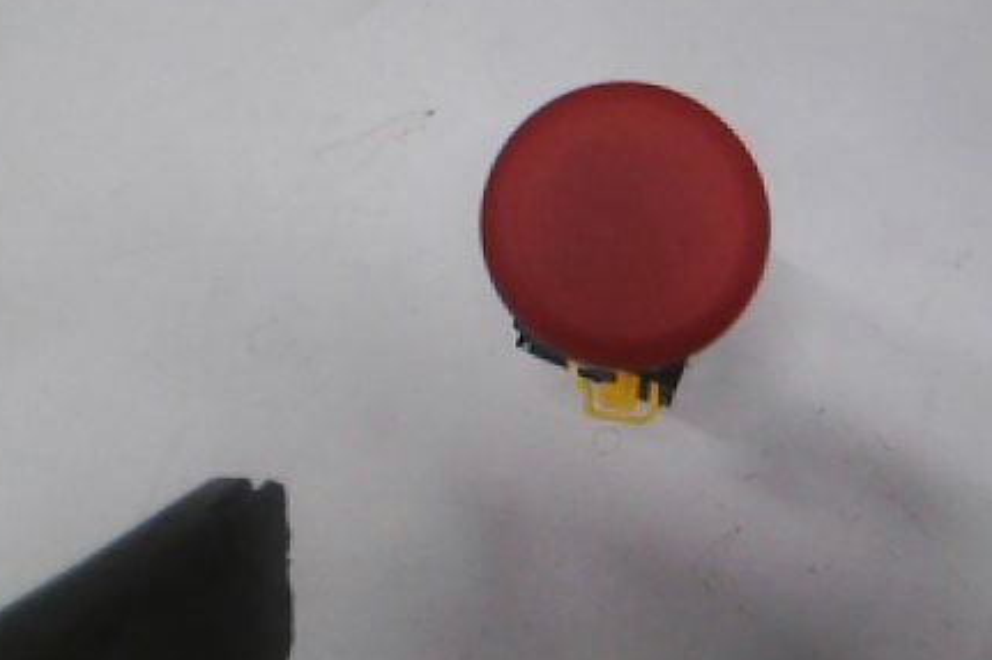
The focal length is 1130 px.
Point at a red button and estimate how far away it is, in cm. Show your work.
Position in the image: (627, 198)
Edges: (624, 83), (624, 369)
Span in pixels = 369 - 83 = 286 px
Physical span ≈ 3.8 cm
Distance = focal length · physical span / span in pixels = 1130 · 3.8 / 286 = 15.0 cm
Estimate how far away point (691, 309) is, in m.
0.15
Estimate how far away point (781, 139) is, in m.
0.23
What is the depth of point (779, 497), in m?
0.22
